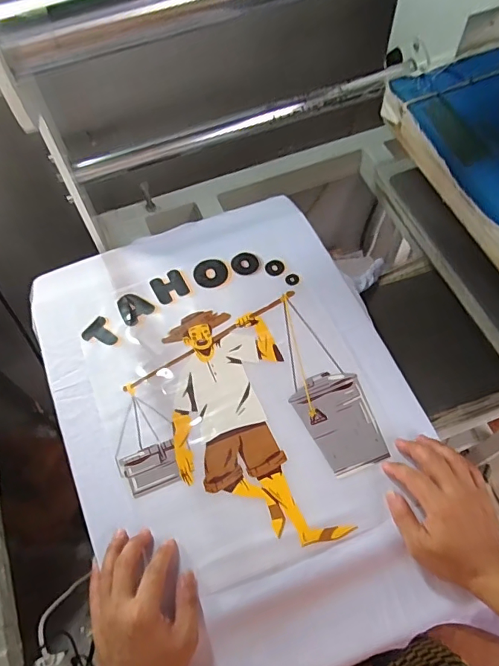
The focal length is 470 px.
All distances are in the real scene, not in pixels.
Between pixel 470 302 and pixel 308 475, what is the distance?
0.344m

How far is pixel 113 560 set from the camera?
1.439 feet

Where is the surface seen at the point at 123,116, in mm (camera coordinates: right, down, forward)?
(-219, -370, 867)

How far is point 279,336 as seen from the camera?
59.9 cm

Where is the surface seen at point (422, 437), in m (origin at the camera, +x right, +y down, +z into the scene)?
(0.194, 0.119, 0.514)

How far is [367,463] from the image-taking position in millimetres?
507

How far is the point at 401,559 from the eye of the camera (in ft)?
1.507

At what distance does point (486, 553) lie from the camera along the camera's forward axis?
421mm

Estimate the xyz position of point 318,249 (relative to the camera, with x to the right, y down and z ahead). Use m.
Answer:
(0.096, -0.112, 0.668)

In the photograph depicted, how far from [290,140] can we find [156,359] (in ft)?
2.326

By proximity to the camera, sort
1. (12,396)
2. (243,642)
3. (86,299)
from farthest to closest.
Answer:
(12,396) > (86,299) > (243,642)

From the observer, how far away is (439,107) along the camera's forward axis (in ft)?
2.071

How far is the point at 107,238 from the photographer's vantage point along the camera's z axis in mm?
878

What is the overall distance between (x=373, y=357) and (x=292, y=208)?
27.1 cm

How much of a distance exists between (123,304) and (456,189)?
1.440ft

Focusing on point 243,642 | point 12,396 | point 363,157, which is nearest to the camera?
point 243,642

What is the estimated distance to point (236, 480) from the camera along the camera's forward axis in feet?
1.642

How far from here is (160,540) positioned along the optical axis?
1.555ft

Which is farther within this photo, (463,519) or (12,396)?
(12,396)

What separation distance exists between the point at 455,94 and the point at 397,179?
13.3 centimetres

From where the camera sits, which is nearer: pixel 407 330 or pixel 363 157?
pixel 407 330

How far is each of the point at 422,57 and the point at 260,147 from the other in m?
0.409
